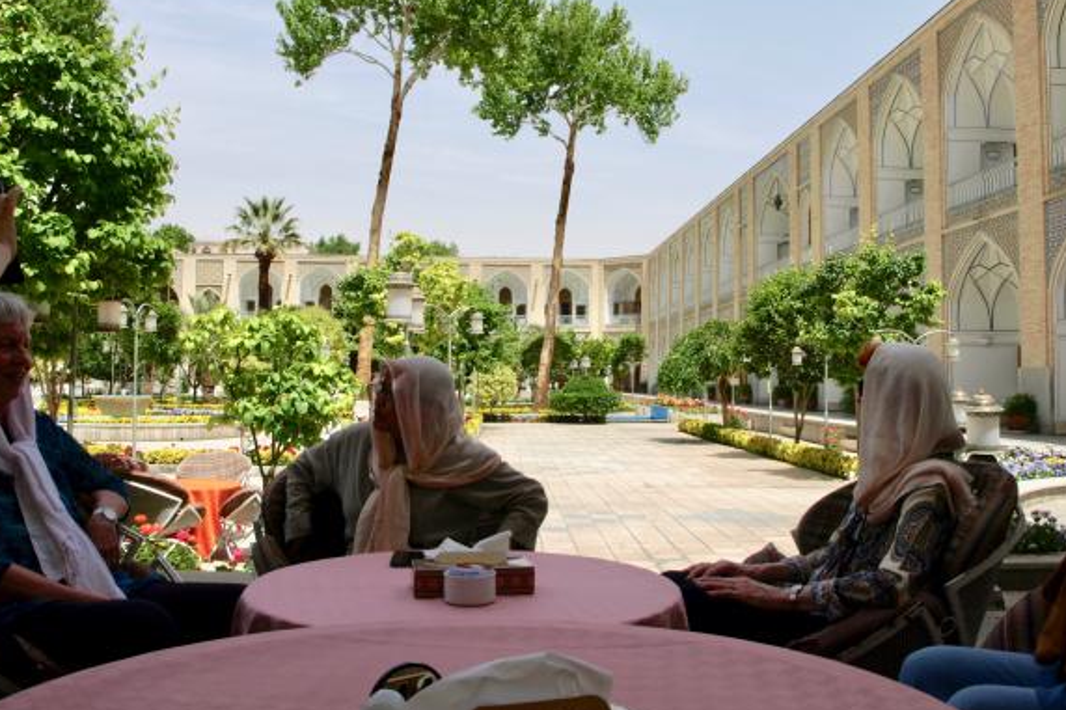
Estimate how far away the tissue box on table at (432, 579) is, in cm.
204.9
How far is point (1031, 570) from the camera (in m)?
4.14
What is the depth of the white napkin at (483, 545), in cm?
210.7
